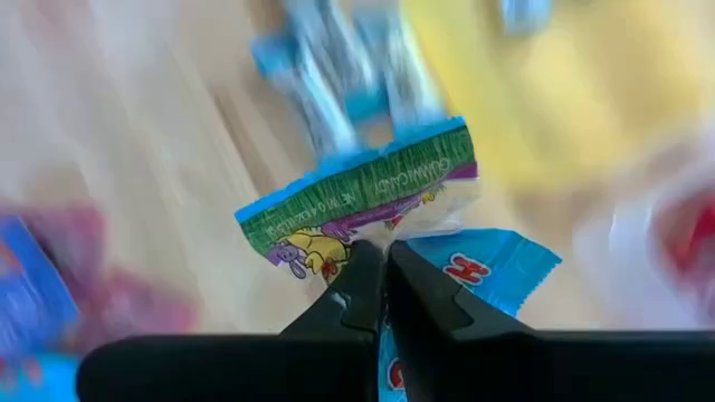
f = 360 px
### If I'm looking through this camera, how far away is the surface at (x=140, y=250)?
around 20.7 cm

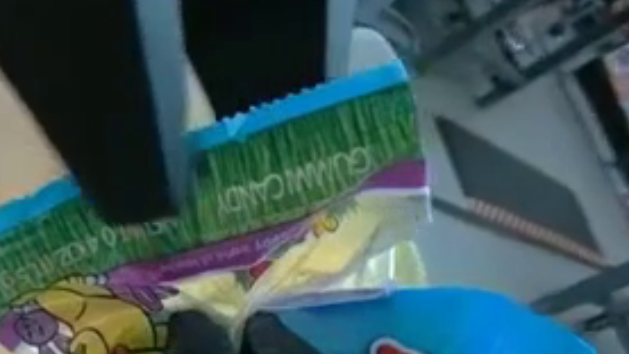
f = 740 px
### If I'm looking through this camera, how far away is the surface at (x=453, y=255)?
around 270.5 cm

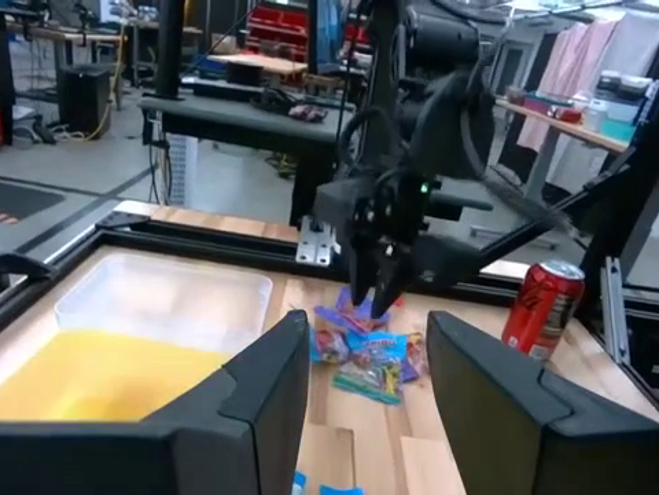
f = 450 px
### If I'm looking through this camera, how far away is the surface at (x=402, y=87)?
around 36.6 cm

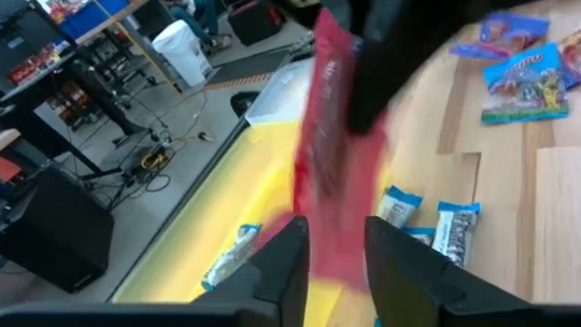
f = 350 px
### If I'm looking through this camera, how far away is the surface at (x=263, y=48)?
around 391.5 cm

